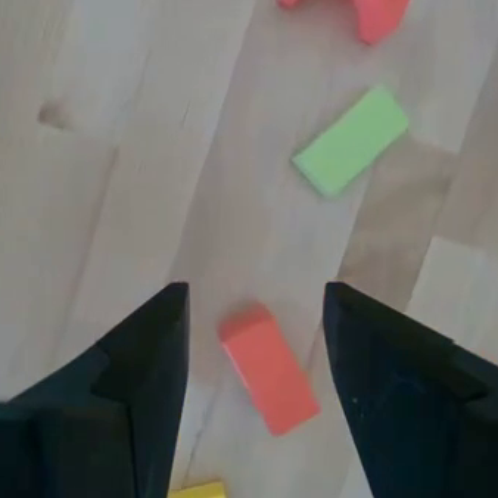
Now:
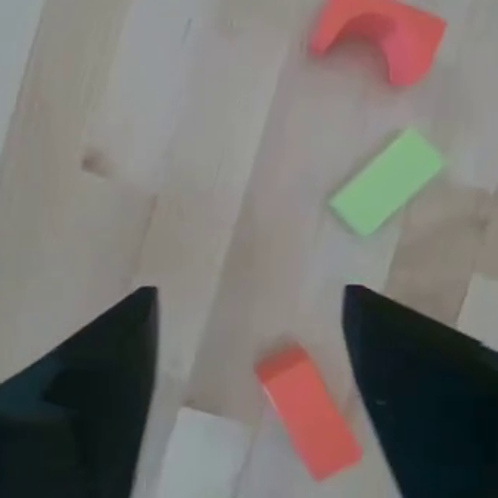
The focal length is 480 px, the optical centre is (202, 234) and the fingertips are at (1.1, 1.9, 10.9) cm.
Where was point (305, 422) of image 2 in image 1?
[265, 379]
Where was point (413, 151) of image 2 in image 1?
[380, 109]
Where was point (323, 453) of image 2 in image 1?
[282, 409]
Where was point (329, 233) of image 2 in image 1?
[294, 192]
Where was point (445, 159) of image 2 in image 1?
[411, 118]
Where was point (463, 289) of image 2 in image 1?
[423, 249]
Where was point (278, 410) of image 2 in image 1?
[239, 368]
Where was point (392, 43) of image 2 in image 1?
out of view
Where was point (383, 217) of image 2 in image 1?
[349, 177]
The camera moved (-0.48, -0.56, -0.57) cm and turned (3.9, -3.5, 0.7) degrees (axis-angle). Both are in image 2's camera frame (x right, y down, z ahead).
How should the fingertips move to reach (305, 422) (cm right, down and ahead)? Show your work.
Match in image 1: (265, 379)
Lens distortion: small
Corrected for the turn = (265, 379) rotated by (-3.9, 3.5, -0.7) degrees = (299, 416)
Parallax in x = 299 - 305 = -6 px, too small to triangulate
Depth: about 24.9 cm
Right of the camera = (x - centre x) * depth / focal length = (305 - 202) * 24.9 / 480 = 5.3 cm
Down from the camera = (y - centre y) * depth / focal length = (422 - 234) * 24.9 / 480 = 9.8 cm
Offset = (right, down, depth) - fingertips = (5.3, 9.8, 24.9) - (1.1, 1.9, 10.9) = (4.2, 7.9, 14.0) cm
Between the fingers? no
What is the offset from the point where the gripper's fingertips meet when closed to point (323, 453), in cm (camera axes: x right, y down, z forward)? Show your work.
Match in image 1: (282, 409)
Lens distortion: small
Corrected for the turn = (282, 409) rotated by (-3.9, 3.5, -0.7) degrees = (318, 448)
Parallax in x = 318 - 323 = -5 px, too small to triangulate
Depth: about 24.8 cm
Right of the camera = (x - centre x) * depth / focal length = (323 - 202) * 24.8 / 480 = 6.3 cm
Down from the camera = (y - centre y) * depth / focal length = (453 - 234) * 24.8 / 480 = 11.3 cm
Offset = (right, down, depth) - fingertips = (6.3, 11.3, 24.8) - (1.1, 1.9, 10.9) = (5.2, 9.4, 13.9) cm
Between the fingers? no
